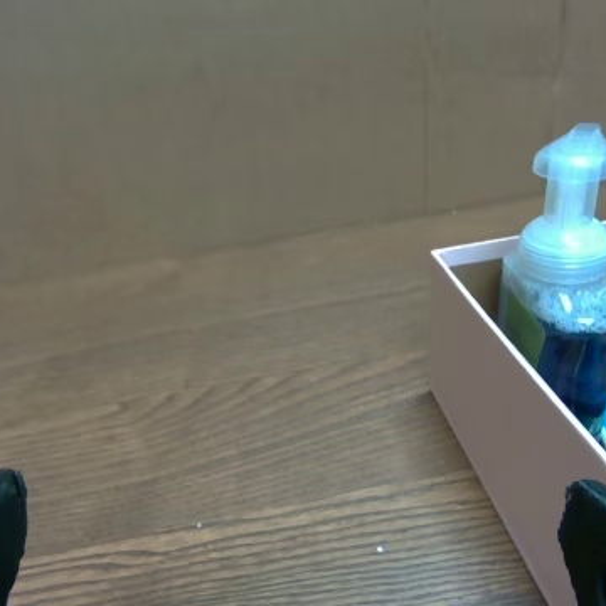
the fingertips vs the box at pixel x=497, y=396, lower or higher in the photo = lower
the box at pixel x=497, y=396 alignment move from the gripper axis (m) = 0.090 right and 0.073 down
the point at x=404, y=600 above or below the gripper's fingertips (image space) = below
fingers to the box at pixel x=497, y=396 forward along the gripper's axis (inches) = 5.2
